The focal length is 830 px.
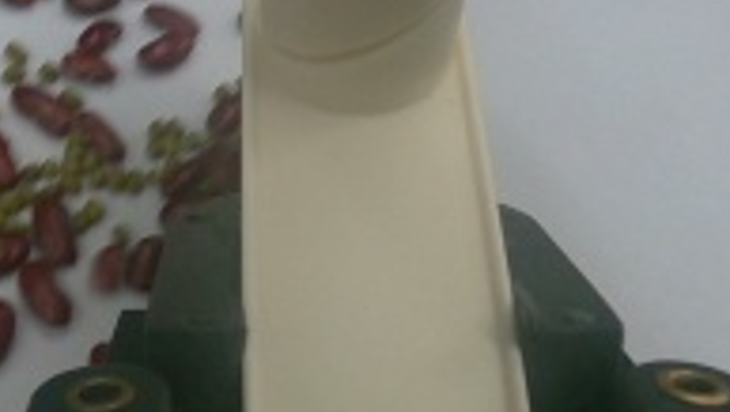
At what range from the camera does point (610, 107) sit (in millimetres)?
255

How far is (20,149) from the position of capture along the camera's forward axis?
0.609 feet

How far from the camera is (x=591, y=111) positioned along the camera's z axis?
0.252m

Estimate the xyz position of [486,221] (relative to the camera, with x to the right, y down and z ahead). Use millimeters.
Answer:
(13, 2, 89)

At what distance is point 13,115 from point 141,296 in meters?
0.057

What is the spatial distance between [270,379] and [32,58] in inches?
6.10

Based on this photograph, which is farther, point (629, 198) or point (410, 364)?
point (629, 198)

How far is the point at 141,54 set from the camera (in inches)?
8.18

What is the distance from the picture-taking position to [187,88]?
0.210m

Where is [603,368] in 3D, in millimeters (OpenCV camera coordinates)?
(23, 16, 81)

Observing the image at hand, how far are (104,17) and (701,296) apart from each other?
0.172m

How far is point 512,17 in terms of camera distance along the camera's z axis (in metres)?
0.266

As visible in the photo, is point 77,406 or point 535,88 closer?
point 77,406

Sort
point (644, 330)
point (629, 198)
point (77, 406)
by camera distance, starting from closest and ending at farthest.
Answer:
point (77, 406) → point (644, 330) → point (629, 198)

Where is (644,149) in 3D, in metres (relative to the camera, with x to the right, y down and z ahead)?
(0.080, -0.016, 0.249)

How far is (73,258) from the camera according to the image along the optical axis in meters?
0.173

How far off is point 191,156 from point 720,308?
0.143 meters

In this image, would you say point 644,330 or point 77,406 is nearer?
point 77,406

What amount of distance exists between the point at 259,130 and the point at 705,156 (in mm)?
198

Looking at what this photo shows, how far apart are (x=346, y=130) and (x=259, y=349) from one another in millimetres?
28

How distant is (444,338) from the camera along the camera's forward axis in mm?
81

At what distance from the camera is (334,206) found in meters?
0.088

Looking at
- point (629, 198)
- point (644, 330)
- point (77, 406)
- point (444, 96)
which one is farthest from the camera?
point (629, 198)
